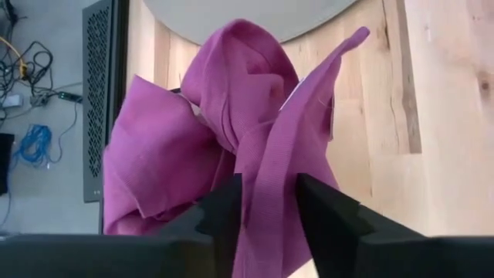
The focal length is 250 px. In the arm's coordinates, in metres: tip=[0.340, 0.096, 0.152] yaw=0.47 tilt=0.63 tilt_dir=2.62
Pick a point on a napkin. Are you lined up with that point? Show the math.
Napkin: pixel (231, 139)
Spot straight below the gripper: (271, 185)
Gap right in the image ≈ -0.016 m
Gap up in the image ≈ 0.019 m
Image right, in the arm's axes = (cos(yaw), sin(yaw)) = (cos(0.47), sin(0.47)) = (0.892, 0.453)
Image up, in the arm's axes = (-sin(yaw), cos(yaw)) = (-0.453, 0.892)
Move = gap right · image right + gap up · image up = -0.016 · (0.892, 0.453) + 0.019 · (-0.453, 0.892) = (-0.023, 0.010) m
Goal = tip + move = (0.340, 0.096) + (-0.023, 0.010) = (0.317, 0.106) m
Distance to move = √((-0.023)² + 0.010²) = 0.025 m
Lined up (within 0.02 m)? 0.025 ≥ 0.02, so no
